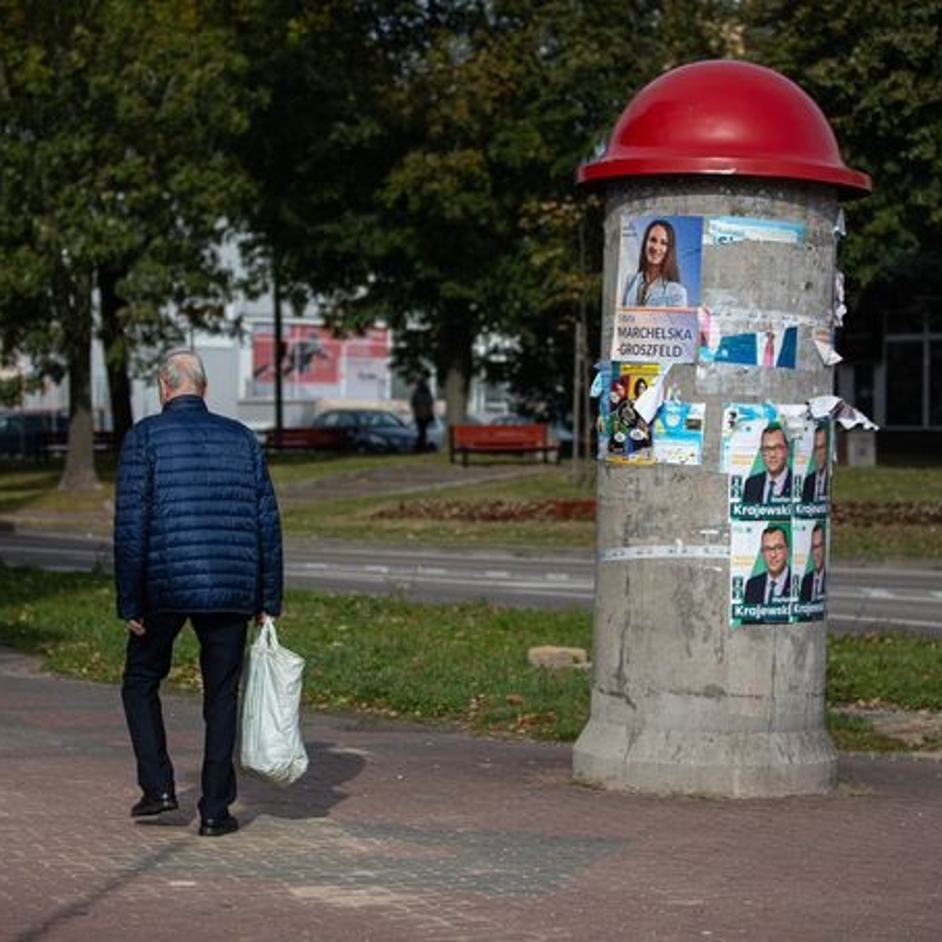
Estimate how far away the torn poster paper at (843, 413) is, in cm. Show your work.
Opposite edges: (806, 403), (879, 428)
Physical size ~ 34.6 cm
Apparent size = sqrt((879 - 806)**2 + (428 - 403)**2) = 77 px
Focal length ~ 2290 px
Distance from the camera = focal length * physical size / apparent size = 2290 * 34.6 / 77 = 1029.0 cm
